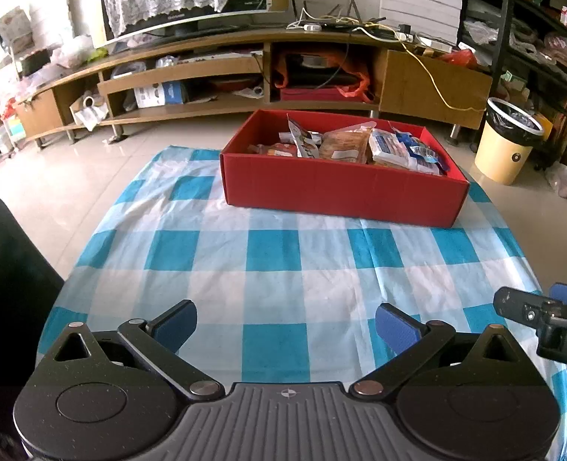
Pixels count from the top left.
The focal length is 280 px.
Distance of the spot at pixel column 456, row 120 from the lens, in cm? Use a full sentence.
From the lens, the spot at pixel column 456, row 120 is about 83.6 cm away.
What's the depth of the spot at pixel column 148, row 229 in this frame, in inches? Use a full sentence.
From the viewpoint of this photo, the spot at pixel column 148, row 229 is 12.0 in away.
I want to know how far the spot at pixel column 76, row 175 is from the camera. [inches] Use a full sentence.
The distance between the lens and the spot at pixel column 76, row 175 is 36.4 in.
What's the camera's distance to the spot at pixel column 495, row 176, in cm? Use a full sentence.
In camera coordinates, the spot at pixel column 495, row 176 has a depth of 82.3 cm.
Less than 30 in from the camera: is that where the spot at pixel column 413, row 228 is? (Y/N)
Y
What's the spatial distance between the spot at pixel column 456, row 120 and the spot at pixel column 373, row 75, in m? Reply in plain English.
Straight-line distance, the spot at pixel column 456, row 120 to the spot at pixel column 373, row 75: 0.358 m.
